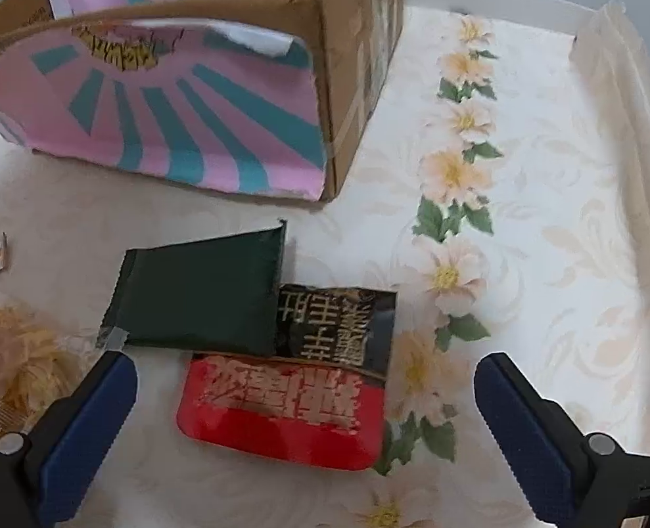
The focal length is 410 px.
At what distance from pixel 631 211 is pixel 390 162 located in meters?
0.131

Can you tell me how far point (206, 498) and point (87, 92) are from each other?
0.621 ft

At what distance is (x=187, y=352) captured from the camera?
15.8cm

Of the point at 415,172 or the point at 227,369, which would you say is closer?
the point at 227,369

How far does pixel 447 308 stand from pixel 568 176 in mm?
106

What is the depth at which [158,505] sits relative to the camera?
127 millimetres

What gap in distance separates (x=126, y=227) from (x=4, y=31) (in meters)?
0.241

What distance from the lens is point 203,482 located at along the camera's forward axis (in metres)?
0.131

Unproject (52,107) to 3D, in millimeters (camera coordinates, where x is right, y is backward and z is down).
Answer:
(-154, -178, -88)

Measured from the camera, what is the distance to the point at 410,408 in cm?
14.0

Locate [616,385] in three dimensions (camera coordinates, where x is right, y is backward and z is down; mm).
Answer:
(122, -131, 52)

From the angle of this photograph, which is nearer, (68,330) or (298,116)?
(298,116)

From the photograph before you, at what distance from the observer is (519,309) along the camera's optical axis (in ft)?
0.503

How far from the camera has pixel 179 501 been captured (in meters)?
0.128

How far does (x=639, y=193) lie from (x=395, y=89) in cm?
15.1

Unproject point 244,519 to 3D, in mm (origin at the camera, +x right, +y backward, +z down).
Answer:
(-28, -124, 94)

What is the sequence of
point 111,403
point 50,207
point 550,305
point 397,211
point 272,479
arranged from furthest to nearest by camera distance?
point 50,207 → point 397,211 → point 550,305 → point 272,479 → point 111,403

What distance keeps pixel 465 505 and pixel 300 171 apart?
0.488 feet

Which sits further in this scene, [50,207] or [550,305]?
[50,207]

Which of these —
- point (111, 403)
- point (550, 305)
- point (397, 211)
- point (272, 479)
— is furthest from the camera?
point (397, 211)

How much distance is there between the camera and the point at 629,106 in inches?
6.39

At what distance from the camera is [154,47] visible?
0.126 metres

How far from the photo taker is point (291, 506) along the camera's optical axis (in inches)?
4.95
